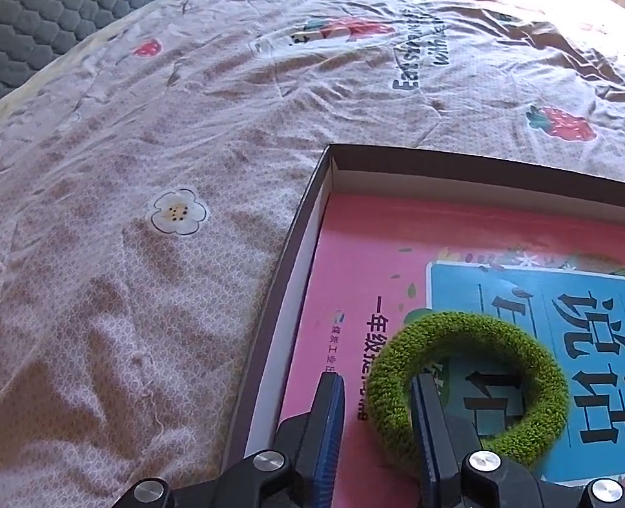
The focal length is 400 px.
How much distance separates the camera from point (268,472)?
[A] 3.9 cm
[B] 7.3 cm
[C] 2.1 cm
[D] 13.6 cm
B
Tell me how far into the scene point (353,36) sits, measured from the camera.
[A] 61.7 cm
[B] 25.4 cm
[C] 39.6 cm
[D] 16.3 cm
C
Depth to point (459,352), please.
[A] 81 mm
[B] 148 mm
B
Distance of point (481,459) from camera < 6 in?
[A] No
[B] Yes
B
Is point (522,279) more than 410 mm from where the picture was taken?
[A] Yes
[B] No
B
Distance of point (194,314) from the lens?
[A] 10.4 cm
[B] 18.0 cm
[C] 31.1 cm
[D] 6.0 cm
B
